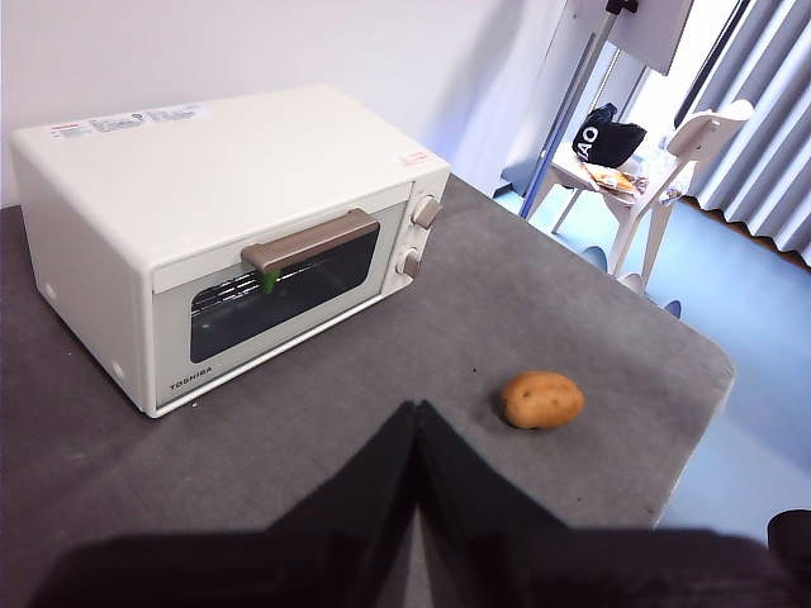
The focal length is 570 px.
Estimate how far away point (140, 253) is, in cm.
40.4
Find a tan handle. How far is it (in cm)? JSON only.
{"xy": [271, 256], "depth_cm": 45.8}
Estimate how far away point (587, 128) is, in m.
2.012
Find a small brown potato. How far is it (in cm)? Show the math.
Location: (541, 399)
Opposite edges: (502, 399), (583, 399)
Apparent size = 583 - 502 = 81 px
Real size ≈ 9.0 cm
Depth = focal length × real size / apparent size = 570 × 9.0 / 81 = 63.3 cm
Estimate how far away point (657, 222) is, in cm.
212.1
